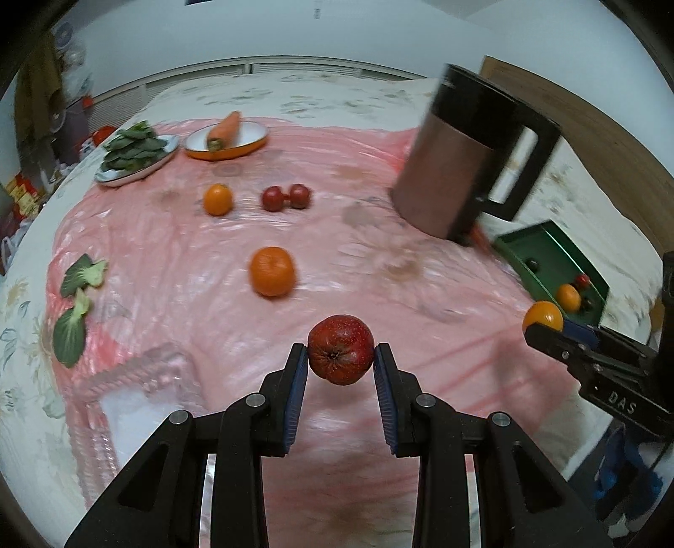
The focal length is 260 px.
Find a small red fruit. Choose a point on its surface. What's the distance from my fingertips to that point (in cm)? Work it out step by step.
Where the fingertips would meet: at (337, 352), depth ~ 13.1 cm
Small red fruit: at (340, 343), depth ~ 11.0 cm
Ahead = object depth - fingertip depth = 11.0 - 13.1 = -2.1 cm
Right of the fingertips ~ 0.1 cm
Down from the fingertips ~ -0.9 cm
Total distance = sqrt(ahead**2 + right**2 + down**2) = sqrt((-2.1)**2 + 0.1**2 + (-0.9)**2) = 2.3 cm
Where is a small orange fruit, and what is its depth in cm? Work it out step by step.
Pixel: (270, 269)
Edge pixels: (269, 246), (274, 297)
Span in pixels = sqrt((274 - 269)**2 + (297 - 246)**2) = 51 px
Real span ~ 4.6 cm
Distance = focal length * real span / span in pixels = 260 * 4.6 / 51 = 23.5 cm
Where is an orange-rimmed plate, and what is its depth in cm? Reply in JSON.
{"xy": [251, 138], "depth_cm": 43.0}
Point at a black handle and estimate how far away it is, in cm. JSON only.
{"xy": [522, 189], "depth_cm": 22.5}
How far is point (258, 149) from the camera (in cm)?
41.4
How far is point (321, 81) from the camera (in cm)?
91.3
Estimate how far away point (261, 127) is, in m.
0.45
